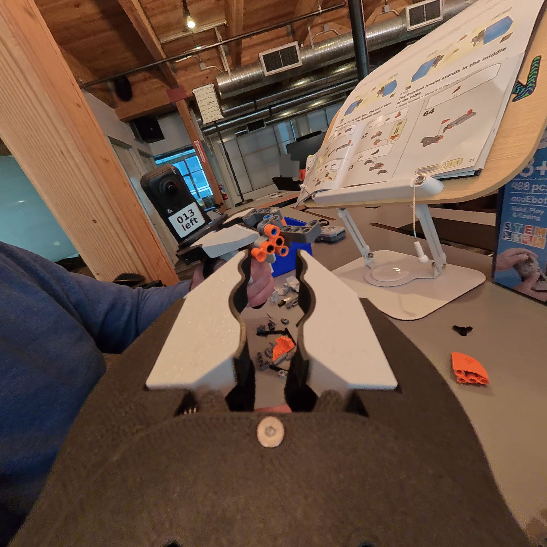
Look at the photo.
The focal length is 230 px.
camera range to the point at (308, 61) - 399.4 cm.
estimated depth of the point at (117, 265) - 72.2 cm.
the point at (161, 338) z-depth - 7.5 cm.
